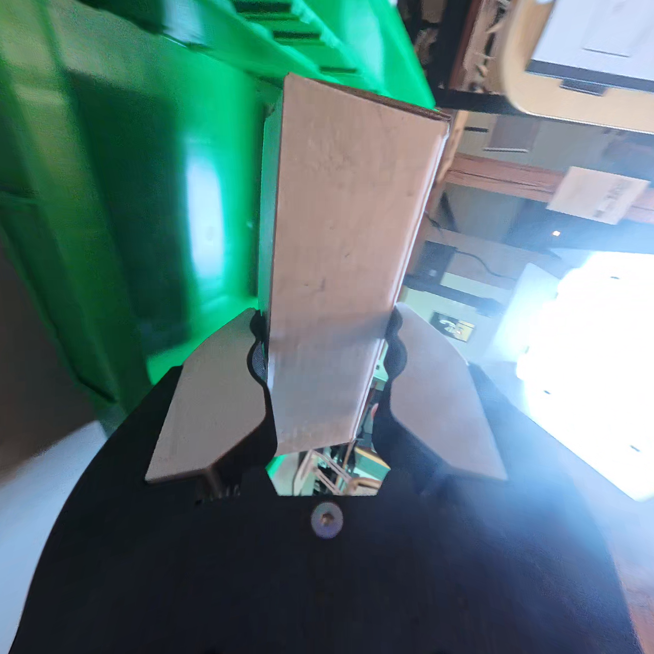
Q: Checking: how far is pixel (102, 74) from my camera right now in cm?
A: 11.0
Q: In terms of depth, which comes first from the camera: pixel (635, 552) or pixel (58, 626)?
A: pixel (58, 626)
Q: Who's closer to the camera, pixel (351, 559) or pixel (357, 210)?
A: pixel (351, 559)
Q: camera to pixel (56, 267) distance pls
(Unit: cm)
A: 8.2
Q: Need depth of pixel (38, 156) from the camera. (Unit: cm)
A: 6.8
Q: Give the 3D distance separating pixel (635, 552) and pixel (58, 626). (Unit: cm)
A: 446.8
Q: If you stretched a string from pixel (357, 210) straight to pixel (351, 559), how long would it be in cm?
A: 9.0
